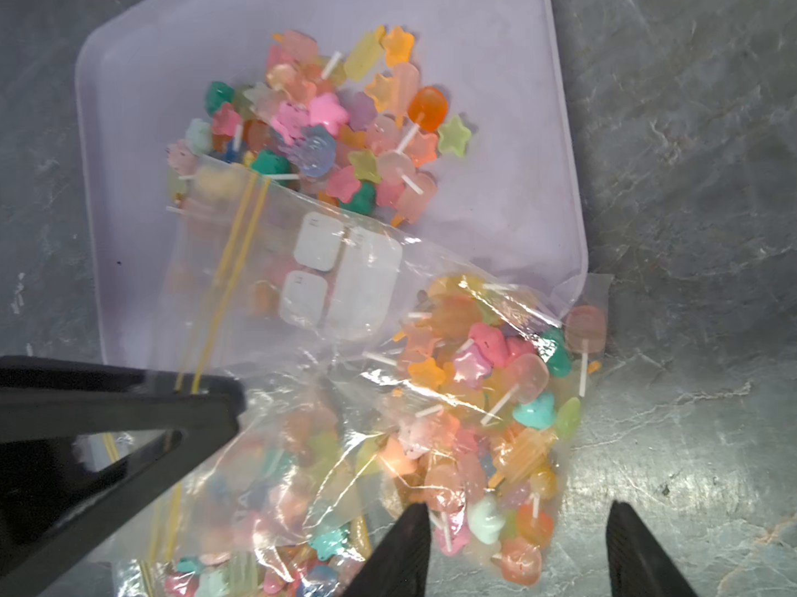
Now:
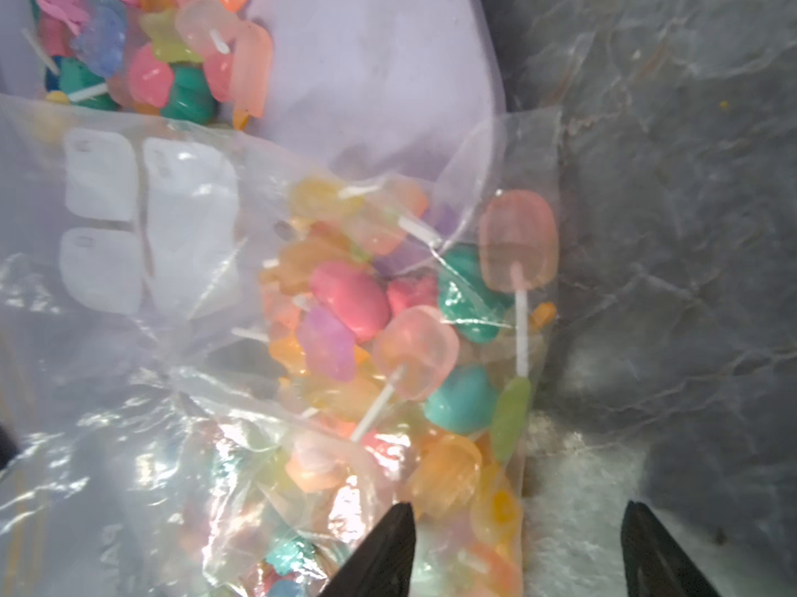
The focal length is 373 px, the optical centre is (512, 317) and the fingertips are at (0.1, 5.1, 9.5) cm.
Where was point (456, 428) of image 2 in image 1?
[532, 425]
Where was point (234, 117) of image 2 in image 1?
[392, 218]
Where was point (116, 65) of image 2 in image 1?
[322, 172]
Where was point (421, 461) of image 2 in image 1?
[509, 443]
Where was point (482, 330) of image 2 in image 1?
[560, 370]
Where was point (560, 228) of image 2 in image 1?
[607, 326]
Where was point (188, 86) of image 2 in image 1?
[364, 193]
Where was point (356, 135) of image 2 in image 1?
[486, 252]
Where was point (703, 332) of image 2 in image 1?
[665, 383]
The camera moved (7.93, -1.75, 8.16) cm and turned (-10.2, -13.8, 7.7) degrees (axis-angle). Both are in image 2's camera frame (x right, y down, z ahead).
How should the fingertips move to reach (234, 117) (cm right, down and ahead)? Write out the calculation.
Same point in image 1: (392, 218)
Lens distortion: small
Corrected for the turn = (392, 218) rotated by (10.2, 13.8, -7.7) degrees = (465, 161)
Parallax in x = 465 - 234 = 231 px
Pixels from centre = 465 - 512 = -47 px
Depth = (focal length * move right - pixels from centre * move ahead) / parallax = (373 * 7.93 - (-47) * 8.16) / 231 = (2957.89 - (-383.52)) / 231 = 3341.41 / 231 = 14.5 cm
Right of the camera: about -10.9 cm
Down from the camera: about -7.3 cm
Offset = (right, down, depth) - fingertips = (-10.9, -7.3, 14.5) - (0.1, 5.1, 9.5) = (-11.0, -12.4, 5.0) cm
Is that point where the fingertips would close? no
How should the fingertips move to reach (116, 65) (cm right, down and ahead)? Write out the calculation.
Same point in image 1: (322, 172)
Lens distortion: small
Corrected for the turn = (322, 172) rotated by (10.2, 13.8, -7.7) degrees = (393, 129)
Parallax in x = 393 - 116 = 277 px
Pixels from centre = 393 - 512 = -119 px
Depth = (focal length * move right - pixels from centre * move ahead) / parallax = (373 * 7.93 - (-119) * 8.16) / 277 = (2957.89 - (-971.04)) / 277 = 3928.93 / 277 = 14.2 cm
Right of the camera: about -15.2 cm
Down from the camera: about -9.0 cm
Offset = (right, down, depth) - fingertips = (-15.2, -9.0, 14.2) - (0.1, 5.1, 9.5) = (-15.3, -14.1, 4.7) cm
Is that point where the fingertips would close? no
